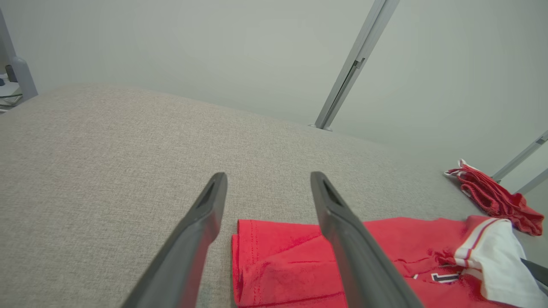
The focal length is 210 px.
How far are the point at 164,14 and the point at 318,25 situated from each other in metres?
0.418

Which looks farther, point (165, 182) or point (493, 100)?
point (493, 100)

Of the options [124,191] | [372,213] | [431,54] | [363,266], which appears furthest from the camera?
[431,54]

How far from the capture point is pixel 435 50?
659mm

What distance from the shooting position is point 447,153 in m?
0.939

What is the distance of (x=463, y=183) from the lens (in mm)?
457

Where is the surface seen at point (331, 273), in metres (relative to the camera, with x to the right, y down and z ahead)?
(0.049, 0.104, 0.176)

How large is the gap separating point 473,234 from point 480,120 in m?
0.837

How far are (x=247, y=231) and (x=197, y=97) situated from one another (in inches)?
23.43

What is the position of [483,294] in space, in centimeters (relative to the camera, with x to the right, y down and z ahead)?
(23.6, 16.1, 22.0)

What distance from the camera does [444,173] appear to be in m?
0.488

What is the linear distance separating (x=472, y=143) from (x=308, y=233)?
3.596ft

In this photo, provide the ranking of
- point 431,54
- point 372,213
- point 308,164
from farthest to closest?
point 431,54
point 308,164
point 372,213

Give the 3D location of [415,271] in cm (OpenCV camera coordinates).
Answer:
(15.9, 13.5, 23.0)

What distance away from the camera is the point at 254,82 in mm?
678

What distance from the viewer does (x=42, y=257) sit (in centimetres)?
15.2

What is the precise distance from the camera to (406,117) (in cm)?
81.6

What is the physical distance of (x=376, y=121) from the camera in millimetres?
821

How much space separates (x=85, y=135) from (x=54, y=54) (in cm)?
56.9

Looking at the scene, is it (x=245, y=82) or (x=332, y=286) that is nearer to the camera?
(x=332, y=286)

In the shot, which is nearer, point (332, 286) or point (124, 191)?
point (332, 286)

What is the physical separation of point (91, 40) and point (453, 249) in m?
0.906

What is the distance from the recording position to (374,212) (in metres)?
0.294
